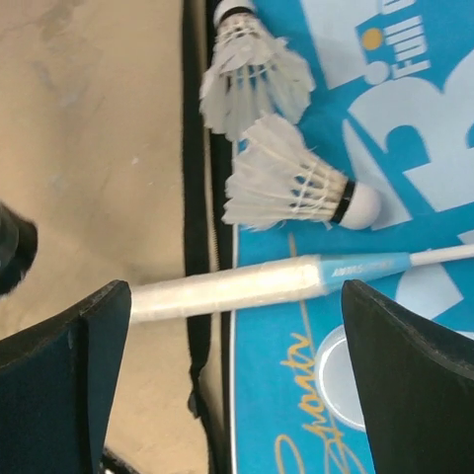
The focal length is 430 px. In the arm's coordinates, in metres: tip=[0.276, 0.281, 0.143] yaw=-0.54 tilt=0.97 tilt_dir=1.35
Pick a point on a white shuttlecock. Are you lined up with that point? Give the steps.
White shuttlecock: at (257, 78)
Spot straight below the gripper: (312, 270)
Gap right in the image ≈ -0.033 m
Gap up in the image ≈ 0.113 m
Image right, in the arm's axes = (cos(yaw), sin(yaw)) = (cos(-0.54), sin(-0.54)) = (0.858, -0.514)
Image up, in the arm's axes = (-sin(yaw), cos(yaw)) = (0.514, 0.858)
Move = gap right × image right + gap up × image up = -0.033 × (0.858, -0.514) + 0.113 × (0.514, 0.858) = (0.030, 0.114) m
Target = tip + move = (0.276, 0.281) + (0.030, 0.114) = (0.306, 0.395) m
Length of the move = √(0.030² + 0.114²) = 0.118 m
Lined up (within 0.02 m)? 0.118 ≥ 0.02, so no
